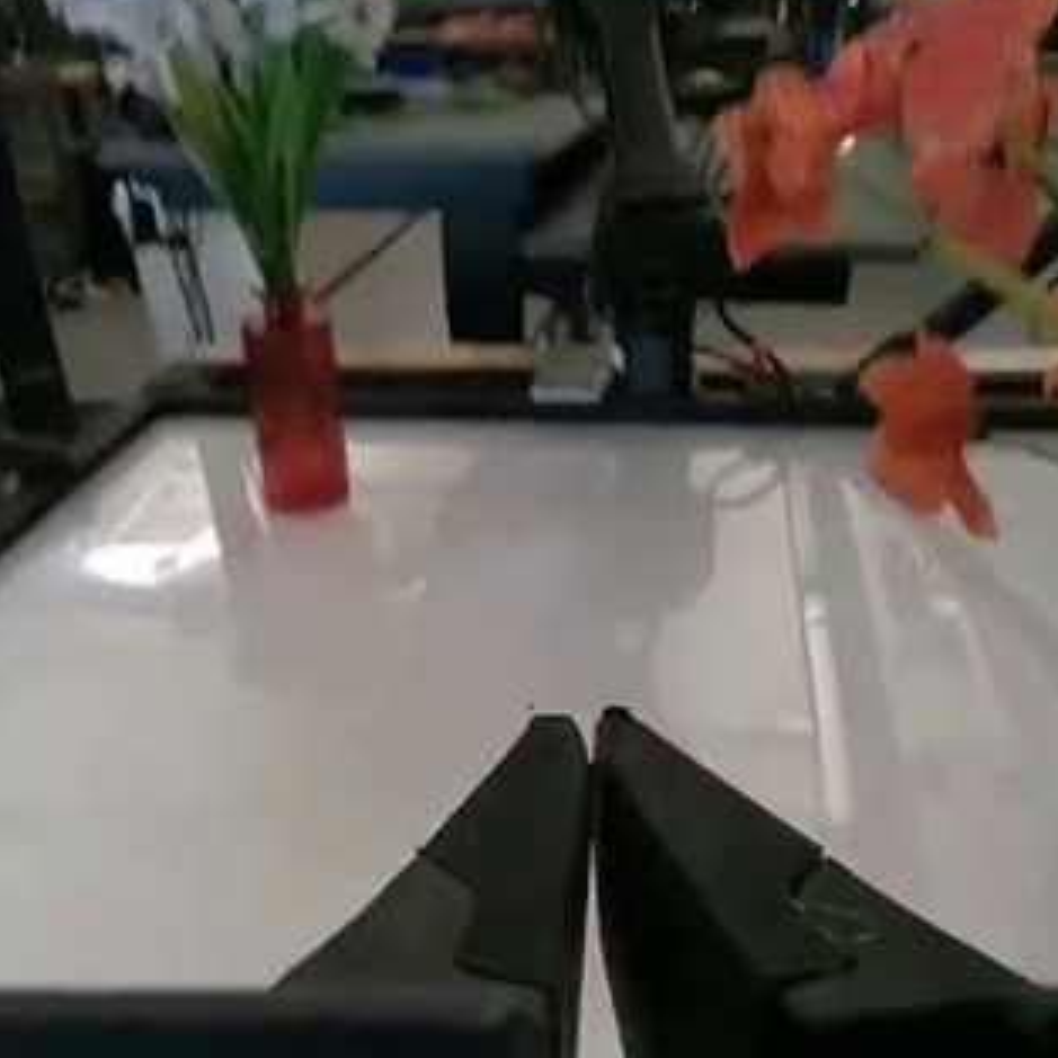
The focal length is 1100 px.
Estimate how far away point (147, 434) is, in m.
0.778
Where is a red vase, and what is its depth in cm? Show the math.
Pixel: (289, 346)
Endpoints: (282, 297), (306, 512)
Apparent size = √((306 − 282)² + (512 − 297)²) = 216 px
True size ≈ 12.6 cm
Distance from the camera = focal length × true size / apparent size = 1100 × 12.6 / 216 = 64.2 cm
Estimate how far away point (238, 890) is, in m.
0.388
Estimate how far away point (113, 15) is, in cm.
47.9
